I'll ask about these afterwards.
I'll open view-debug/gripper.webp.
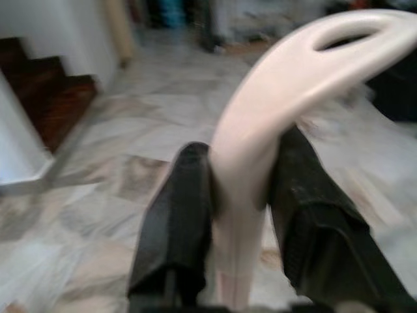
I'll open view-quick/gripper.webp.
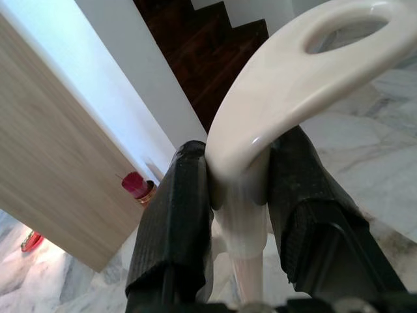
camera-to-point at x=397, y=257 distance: 74.6 centimeters
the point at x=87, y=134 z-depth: 105.2 centimeters
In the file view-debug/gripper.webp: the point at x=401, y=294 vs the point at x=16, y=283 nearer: the point at x=401, y=294
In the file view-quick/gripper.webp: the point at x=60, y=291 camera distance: 117.6 centimeters
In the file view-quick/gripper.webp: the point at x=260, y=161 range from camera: 7.0 centimeters
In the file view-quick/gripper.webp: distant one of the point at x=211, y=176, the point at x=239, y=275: the point at x=239, y=275
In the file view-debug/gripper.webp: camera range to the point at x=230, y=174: 7.1 centimeters
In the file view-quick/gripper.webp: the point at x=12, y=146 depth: 87.8 centimeters
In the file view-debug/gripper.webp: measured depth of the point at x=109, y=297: 86.6 centimeters
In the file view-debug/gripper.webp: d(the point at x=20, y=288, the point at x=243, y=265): 115.3 centimeters
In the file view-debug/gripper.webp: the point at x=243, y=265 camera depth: 10.8 centimeters
